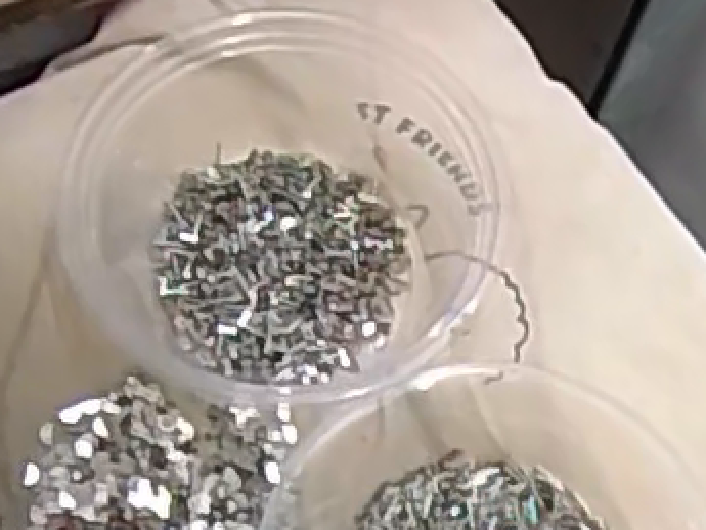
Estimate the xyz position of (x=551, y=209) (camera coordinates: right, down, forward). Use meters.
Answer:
(0.072, -0.020, 0.438)

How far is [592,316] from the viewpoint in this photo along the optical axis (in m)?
0.424

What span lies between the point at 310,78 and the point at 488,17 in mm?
88

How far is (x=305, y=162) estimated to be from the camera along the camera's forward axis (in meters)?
0.434

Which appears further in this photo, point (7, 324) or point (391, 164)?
point (391, 164)

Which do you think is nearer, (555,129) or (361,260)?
(361,260)

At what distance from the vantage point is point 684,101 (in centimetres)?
69.6

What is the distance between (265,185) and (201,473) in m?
0.107

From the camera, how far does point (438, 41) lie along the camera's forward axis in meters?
0.469

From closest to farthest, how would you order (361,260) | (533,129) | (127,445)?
(127,445)
(361,260)
(533,129)

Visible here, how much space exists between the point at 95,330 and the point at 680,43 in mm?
406

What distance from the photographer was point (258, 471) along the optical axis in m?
0.381

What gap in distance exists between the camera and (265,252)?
1.360 ft

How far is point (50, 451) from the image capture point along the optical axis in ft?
1.231

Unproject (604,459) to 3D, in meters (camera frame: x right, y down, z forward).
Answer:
(0.081, 0.063, 0.398)

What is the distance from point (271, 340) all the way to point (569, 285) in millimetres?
108

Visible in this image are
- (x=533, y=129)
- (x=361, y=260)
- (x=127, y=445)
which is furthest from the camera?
(x=533, y=129)

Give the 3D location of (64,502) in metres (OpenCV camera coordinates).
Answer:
(-0.087, 0.071, 0.368)

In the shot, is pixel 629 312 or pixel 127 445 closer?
pixel 127 445

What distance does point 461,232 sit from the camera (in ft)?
1.438

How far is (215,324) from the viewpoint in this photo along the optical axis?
0.403m

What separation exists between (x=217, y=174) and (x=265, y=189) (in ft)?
0.058

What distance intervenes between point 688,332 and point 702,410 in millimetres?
28
